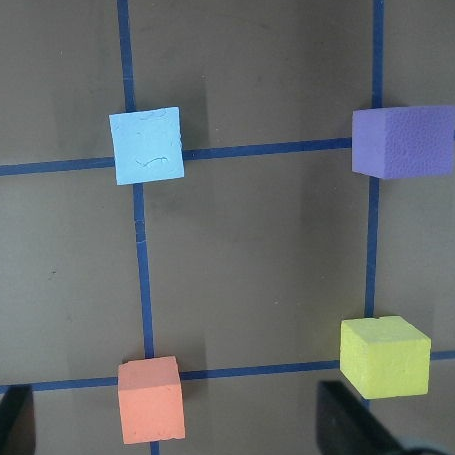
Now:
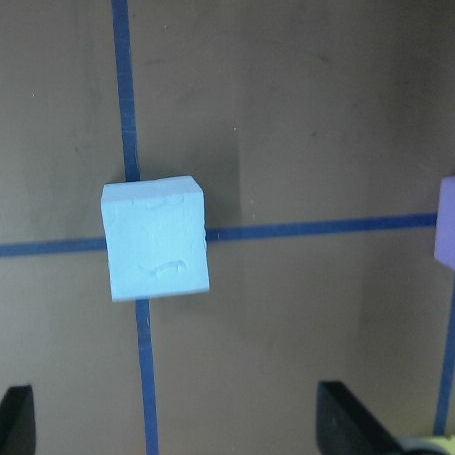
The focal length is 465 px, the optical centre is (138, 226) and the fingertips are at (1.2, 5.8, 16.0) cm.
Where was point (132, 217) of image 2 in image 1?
[130, 124]
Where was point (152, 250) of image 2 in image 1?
[144, 149]
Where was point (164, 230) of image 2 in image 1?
[152, 134]
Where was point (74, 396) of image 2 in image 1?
[88, 283]
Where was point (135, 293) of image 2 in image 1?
[133, 180]
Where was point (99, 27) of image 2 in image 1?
[107, 6]
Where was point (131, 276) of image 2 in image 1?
[130, 167]
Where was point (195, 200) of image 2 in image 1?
[173, 112]
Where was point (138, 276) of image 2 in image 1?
[135, 167]
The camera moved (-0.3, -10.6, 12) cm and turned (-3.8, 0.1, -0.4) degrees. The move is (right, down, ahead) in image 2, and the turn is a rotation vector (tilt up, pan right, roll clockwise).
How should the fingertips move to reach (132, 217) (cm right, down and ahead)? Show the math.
Match in image 1: (130, 124)
Lens distortion: small
Corrected for the turn = (130, 124) rotated by (3.8, -0.1, 0.4) degrees = (130, 91)
Shift in y = 91 - 217 = -126 px
Pixels from centre = 91 - 226 = -135 px
Depth = (focal length * move down - pixels from centre * move ahead) / shift = (465 * (-10.6) - (-135) * 12) / (-126) = (-4929 - (-1620)) / (-126) = -3309 / (-126) = 26.3 cm
Right of the camera = (x - centre x) * depth / focal length = (132 - 138) * 26.3 / 465 = -0.3 cm
Down from the camera = (y - centre y) * depth / focal length = (217 - 226) * 26.3 / 465 = -0.5 cm
From the fingertips = (right, down, depth) - fingertips = (-0.3, -0.5, 26.3) - (1.2, 5.8, 16.0) = (-1.5, -6.3, 10.3) cm
Would closing now pinch that exact spot? no
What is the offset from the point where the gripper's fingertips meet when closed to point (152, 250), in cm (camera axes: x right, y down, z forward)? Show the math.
Match in image 1: (144, 149)
Lens distortion: small
Corrected for the turn = (144, 149) rotated by (3.8, -0.1, 0.4) degrees = (144, 117)
Shift in y = 117 - 250 = -133 px
Pixels from centre = 117 - 226 = -109 px
Depth = (focal length * move down - pixels from centre * move ahead) / shift = (465 * (-10.6) - (-109) * 12) / (-133) = (-4929 - (-1308)) / (-133) = -3621 / (-133) = 27.2 cm
Right of the camera = (x - centre x) * depth / focal length = (152 - 138) * 27.2 / 465 = 0.8 cm
Down from the camera = (y - centre y) * depth / focal length = (250 - 226) * 27.2 / 465 = 1.4 cm
From the fingertips = (right, down, depth) - fingertips = (0.8, 1.4, 27.2) - (1.2, 5.8, 16.0) = (-0.4, -4.4, 11.2) cm
Would closing now pinch that exact spot? no
